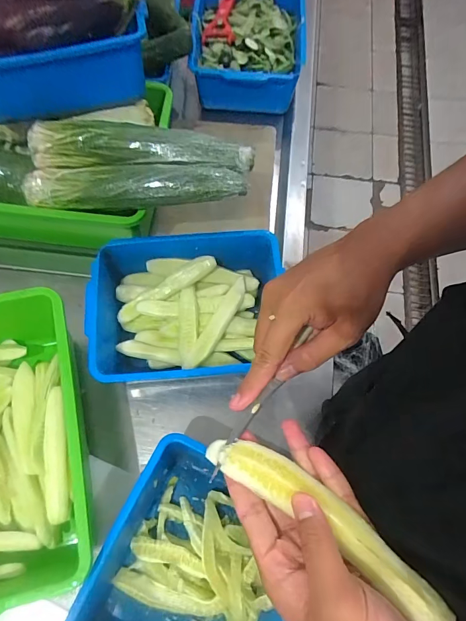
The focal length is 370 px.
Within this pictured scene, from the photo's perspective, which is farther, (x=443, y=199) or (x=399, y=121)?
(x=399, y=121)

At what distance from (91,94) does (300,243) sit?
1.400 ft

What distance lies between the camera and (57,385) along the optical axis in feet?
1.752

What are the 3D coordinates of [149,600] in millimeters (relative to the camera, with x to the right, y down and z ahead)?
(-116, 400, 459)

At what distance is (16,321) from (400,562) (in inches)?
22.62

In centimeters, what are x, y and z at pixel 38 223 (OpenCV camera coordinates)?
(-33.5, -14.1, 65.4)

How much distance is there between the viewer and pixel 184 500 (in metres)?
0.521

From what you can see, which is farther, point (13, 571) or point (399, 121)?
point (399, 121)

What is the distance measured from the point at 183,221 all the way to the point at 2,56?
34.7 centimetres

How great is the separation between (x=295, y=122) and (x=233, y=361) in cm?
52.6

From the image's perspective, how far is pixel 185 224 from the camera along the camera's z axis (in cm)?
76.5

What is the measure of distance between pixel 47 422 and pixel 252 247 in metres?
0.418

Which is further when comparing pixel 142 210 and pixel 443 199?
pixel 142 210

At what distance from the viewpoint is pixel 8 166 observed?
655mm

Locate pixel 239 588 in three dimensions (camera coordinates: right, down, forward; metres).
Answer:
(0.009, 0.370, 0.448)

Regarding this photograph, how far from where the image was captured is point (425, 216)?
0.348 metres

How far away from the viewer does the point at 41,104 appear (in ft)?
2.052

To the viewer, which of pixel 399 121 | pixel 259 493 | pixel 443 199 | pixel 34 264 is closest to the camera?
pixel 259 493

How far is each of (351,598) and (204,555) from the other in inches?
13.52

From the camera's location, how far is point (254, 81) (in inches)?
31.96

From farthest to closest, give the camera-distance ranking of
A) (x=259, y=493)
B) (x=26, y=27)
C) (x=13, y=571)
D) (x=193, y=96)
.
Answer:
(x=193, y=96) → (x=26, y=27) → (x=13, y=571) → (x=259, y=493)

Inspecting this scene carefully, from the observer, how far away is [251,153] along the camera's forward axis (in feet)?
1.996

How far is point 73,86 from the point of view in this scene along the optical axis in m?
0.608
